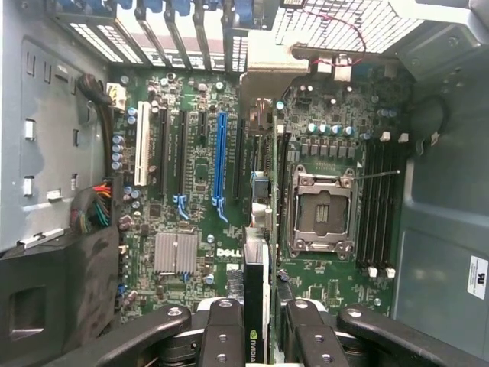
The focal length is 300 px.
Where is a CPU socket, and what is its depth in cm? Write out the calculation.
Position in the image: (319, 199)
Endpoints: (320, 175), (320, 251)
Apparent size = 251 - 175 = 76 px
Real size ≈ 8.4 cm
Distance from the camera = focal length × real size / apparent size = 300 × 8.4 / 76 = 33.2 cm
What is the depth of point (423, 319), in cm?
29.0
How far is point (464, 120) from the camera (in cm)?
25.5
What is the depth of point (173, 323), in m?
0.092
